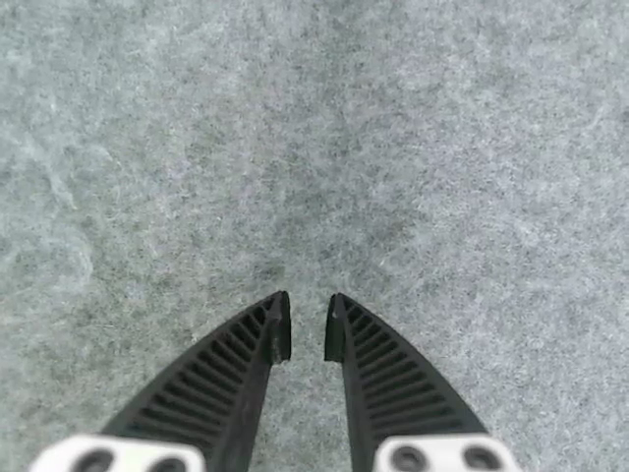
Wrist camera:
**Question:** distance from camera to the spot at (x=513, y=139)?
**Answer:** Approximately 17.9 cm.

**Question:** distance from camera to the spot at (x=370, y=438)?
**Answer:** Approximately 8.1 cm.

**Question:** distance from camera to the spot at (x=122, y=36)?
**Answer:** Approximately 17.5 cm.

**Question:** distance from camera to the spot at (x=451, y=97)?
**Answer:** Approximately 18.0 cm.

